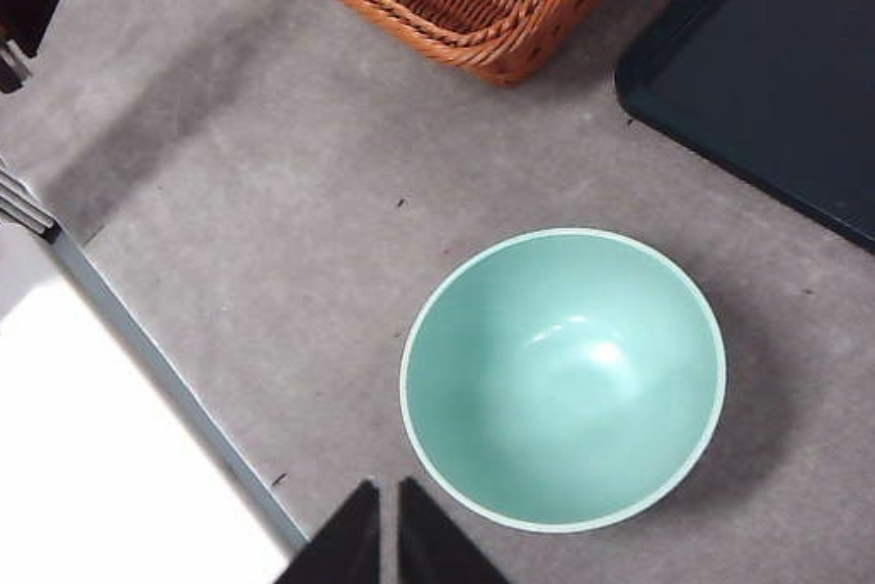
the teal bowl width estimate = 11.8 centimetres
